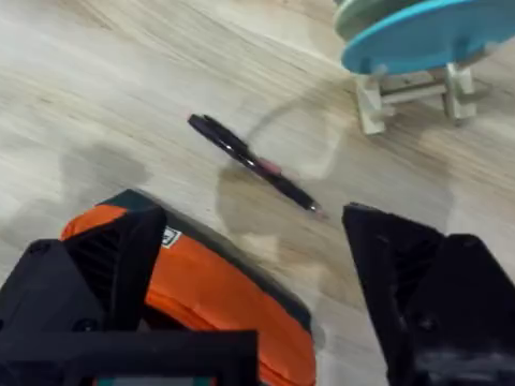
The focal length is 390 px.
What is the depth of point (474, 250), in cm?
11.6
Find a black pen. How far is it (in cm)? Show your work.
Pixel: (252, 162)
Endpoints: (192, 115), (319, 210)
Span in the image = √((319 − 192)² + (210 − 115)²) = 159 px
Physical span ≈ 13.6 cm
Depth = focal length × physical span ÷ span in the image = 390 × 13.6 ÷ 159 = 33.4 cm
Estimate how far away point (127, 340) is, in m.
0.12
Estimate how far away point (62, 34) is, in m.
0.35
